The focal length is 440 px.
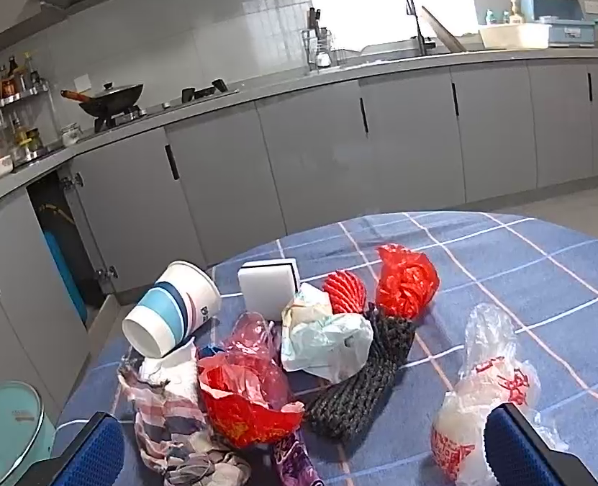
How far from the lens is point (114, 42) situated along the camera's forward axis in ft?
6.829

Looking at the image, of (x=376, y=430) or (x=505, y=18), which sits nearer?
(x=376, y=430)

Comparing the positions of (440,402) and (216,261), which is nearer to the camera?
(440,402)

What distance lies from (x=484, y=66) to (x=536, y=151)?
1.684 ft

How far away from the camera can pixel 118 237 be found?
188.1cm

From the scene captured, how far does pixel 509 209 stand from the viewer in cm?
206.3

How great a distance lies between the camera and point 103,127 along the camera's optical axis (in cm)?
190.1

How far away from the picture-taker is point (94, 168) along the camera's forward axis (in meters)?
1.753

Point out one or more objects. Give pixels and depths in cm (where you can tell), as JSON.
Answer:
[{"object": "purple wrapper", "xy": [299, 481], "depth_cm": 22.0}, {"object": "black foam net", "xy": [363, 384]}, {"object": "red wrapper", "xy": [250, 412], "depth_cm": 24.8}, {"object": "pale bag", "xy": [327, 339], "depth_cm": 28.5}, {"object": "checked rag", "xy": [180, 438]}, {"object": "red bag", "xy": [406, 278], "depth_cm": 38.4}]

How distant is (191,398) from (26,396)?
26.7 cm

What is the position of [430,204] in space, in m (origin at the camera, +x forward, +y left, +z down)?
(2.017, -0.613, -0.185)

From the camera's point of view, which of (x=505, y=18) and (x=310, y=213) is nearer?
(x=310, y=213)

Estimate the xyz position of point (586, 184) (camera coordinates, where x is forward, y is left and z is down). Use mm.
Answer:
(2081, -1585, -361)

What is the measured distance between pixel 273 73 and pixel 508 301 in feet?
7.020

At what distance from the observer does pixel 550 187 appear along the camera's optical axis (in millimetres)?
2059

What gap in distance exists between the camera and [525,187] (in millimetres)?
2042

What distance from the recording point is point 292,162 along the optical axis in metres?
1.872

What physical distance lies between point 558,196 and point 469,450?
2336 mm
